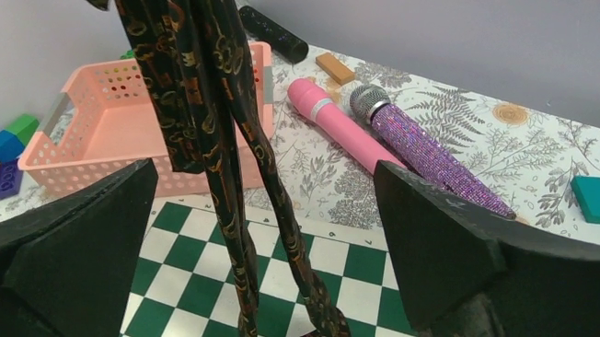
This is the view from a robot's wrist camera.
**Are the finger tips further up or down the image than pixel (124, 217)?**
Up

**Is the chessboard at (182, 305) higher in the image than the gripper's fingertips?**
No

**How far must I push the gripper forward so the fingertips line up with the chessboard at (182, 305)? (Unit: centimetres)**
Approximately 3 cm

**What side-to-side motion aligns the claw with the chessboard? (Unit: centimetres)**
Left by 8 cm

